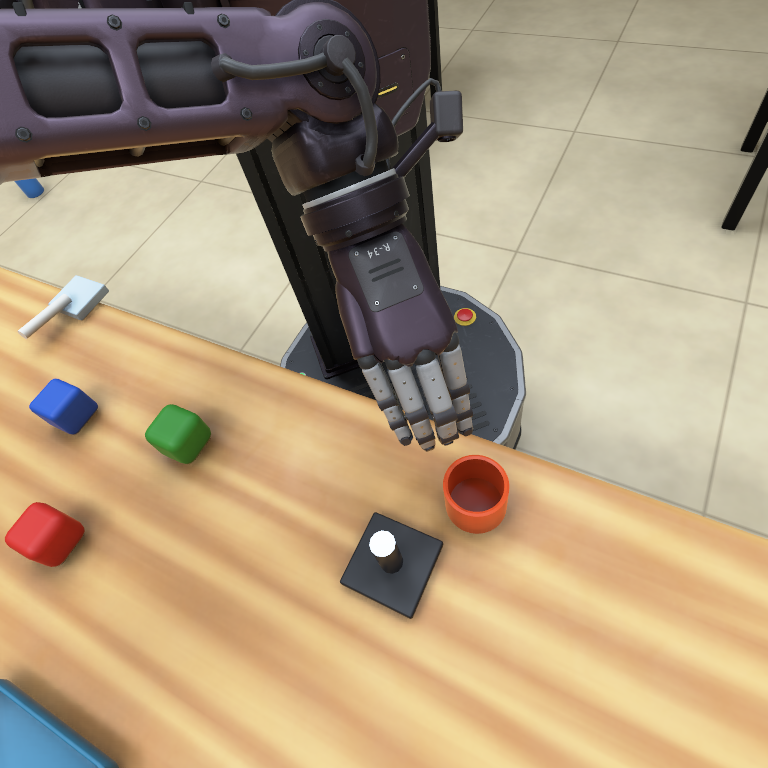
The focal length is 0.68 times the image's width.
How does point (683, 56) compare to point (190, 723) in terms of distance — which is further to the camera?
point (683, 56)

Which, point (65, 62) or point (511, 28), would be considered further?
point (511, 28)

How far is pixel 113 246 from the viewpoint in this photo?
1.850 meters

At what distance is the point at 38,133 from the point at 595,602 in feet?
1.369

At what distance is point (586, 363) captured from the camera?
4.371ft

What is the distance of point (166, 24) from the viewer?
0.236m

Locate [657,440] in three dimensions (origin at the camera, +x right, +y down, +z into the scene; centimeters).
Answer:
(61.3, 12.7, 120.0)

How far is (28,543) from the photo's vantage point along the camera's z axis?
0.418 m

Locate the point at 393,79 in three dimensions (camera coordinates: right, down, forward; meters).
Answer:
(0.009, -0.282, 0.496)

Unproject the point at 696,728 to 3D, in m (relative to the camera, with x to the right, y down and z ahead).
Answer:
(0.192, 0.212, 0.329)

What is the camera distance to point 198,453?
479mm

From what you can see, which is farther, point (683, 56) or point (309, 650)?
point (683, 56)

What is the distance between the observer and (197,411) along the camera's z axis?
20.15 inches

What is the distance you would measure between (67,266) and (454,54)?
1.715 meters

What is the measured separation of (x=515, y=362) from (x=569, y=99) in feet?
4.474

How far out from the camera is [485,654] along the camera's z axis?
0.367 meters

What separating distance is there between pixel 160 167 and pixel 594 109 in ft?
5.314

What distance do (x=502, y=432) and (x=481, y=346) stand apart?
0.201 m

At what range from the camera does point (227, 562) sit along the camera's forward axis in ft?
1.405

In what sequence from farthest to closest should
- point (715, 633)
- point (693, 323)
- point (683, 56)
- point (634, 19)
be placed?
point (634, 19) > point (683, 56) > point (693, 323) > point (715, 633)

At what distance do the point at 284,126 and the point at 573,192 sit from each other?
1.588 meters

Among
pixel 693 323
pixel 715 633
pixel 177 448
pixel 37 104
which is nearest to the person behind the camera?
pixel 37 104

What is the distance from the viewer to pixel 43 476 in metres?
0.497
